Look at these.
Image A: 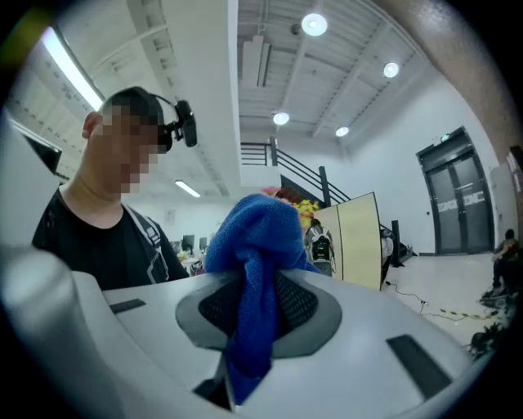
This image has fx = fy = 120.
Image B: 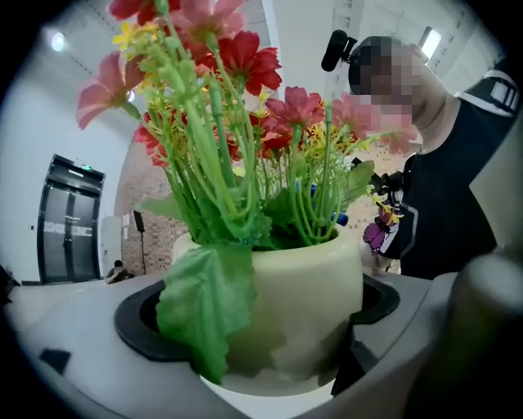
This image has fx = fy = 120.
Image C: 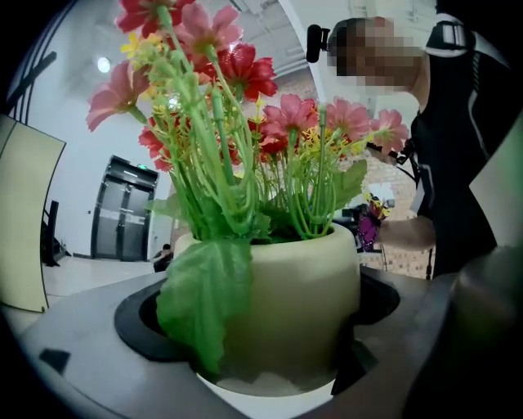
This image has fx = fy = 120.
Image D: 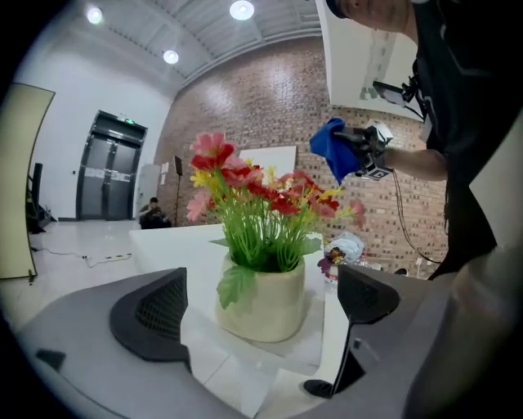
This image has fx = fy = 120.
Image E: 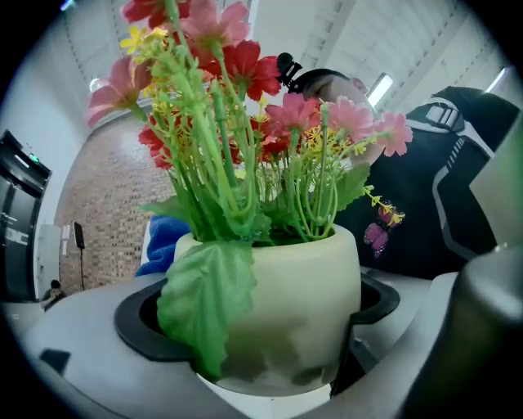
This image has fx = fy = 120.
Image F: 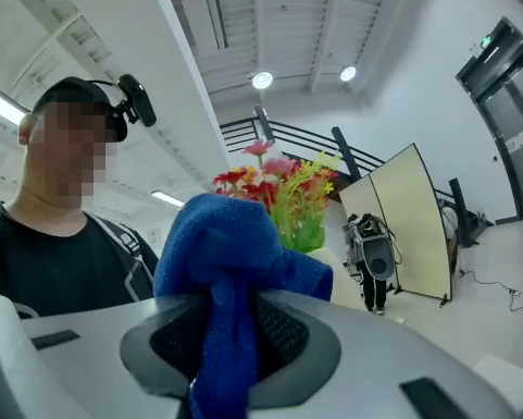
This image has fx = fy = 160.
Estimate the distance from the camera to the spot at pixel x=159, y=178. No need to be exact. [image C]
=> 3.9 meters
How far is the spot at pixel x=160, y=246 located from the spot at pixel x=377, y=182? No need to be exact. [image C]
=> 5.3 meters
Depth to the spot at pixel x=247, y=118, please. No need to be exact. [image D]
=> 2.0 meters
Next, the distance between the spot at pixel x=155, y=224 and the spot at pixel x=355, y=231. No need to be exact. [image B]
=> 3.4 meters
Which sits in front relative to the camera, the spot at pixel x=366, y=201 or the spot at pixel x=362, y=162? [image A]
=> The spot at pixel x=366, y=201
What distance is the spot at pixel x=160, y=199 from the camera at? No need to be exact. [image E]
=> 1.5 meters
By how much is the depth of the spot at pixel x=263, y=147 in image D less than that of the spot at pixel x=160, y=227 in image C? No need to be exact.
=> 1.4 meters
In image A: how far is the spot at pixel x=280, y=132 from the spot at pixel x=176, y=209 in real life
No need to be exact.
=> 5.9 meters
